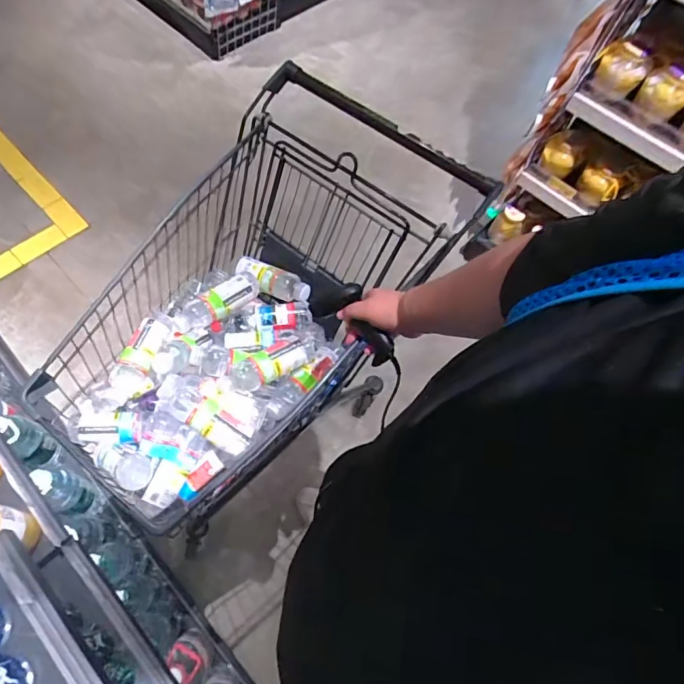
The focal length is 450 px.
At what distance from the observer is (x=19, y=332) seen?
5.000 feet

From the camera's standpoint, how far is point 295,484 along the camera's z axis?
1470 mm

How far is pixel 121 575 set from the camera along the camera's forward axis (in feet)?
3.19

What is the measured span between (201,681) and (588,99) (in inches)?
67.97

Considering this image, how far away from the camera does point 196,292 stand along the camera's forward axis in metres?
1.02

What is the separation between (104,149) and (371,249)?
5.063ft

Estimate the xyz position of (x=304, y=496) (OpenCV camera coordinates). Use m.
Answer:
(-0.133, 0.503, 1.456)

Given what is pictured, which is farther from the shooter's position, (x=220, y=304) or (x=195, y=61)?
(x=195, y=61)

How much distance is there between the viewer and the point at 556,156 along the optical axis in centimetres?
152.1

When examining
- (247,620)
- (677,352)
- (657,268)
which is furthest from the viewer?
(247,620)

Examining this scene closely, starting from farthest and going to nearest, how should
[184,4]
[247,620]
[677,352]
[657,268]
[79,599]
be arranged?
[184,4] > [247,620] > [79,599] > [657,268] > [677,352]

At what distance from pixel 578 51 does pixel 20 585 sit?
1.65 m

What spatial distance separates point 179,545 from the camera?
50.27 inches

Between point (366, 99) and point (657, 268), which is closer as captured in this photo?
point (657, 268)

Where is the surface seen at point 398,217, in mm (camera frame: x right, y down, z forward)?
(94, -227, 871)

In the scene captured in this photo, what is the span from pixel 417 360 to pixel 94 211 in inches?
58.09

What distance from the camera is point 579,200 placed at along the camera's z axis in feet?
5.13

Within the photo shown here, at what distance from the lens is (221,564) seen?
1327 mm

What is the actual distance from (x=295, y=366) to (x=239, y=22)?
2.24m

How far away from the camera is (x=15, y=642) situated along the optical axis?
20.65 inches

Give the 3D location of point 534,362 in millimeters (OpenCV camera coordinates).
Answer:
(110, 13, 288)

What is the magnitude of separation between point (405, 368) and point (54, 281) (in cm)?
139.4

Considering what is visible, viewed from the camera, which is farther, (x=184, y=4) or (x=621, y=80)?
(x=184, y=4)
